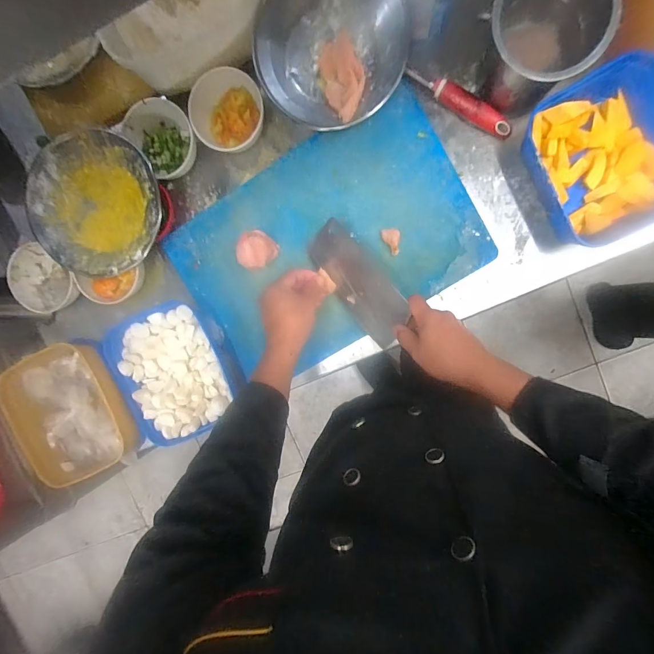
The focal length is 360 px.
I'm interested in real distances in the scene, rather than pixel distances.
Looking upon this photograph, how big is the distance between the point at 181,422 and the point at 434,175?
0.551 m

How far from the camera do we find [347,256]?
21.13 inches

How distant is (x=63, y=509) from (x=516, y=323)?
143.4 cm

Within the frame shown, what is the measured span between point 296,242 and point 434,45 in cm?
34.2

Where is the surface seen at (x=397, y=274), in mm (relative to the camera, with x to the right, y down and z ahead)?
(111, -78, 565)

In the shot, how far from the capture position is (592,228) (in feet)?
1.767

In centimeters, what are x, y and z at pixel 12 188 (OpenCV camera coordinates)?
(-53.7, -23.2, 66.8)

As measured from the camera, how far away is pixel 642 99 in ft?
1.588

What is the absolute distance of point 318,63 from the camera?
0.533 meters

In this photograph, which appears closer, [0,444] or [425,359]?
[425,359]

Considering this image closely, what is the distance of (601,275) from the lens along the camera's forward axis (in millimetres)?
1291

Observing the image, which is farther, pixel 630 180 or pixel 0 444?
pixel 0 444

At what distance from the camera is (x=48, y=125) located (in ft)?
2.129

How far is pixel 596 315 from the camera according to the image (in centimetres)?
132.0

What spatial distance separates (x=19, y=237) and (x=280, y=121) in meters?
0.490

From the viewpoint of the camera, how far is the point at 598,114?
520mm

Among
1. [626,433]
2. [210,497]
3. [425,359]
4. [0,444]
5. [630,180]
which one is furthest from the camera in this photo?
[0,444]

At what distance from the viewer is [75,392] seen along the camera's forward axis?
0.612 meters

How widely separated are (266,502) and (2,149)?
72.1 cm

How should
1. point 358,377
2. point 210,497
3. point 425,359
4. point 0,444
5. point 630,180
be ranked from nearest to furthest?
point 210,497
point 425,359
point 630,180
point 0,444
point 358,377

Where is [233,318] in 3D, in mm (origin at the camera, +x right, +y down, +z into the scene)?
(-151, -10, 605)

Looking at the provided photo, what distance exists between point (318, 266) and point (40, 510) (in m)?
0.594
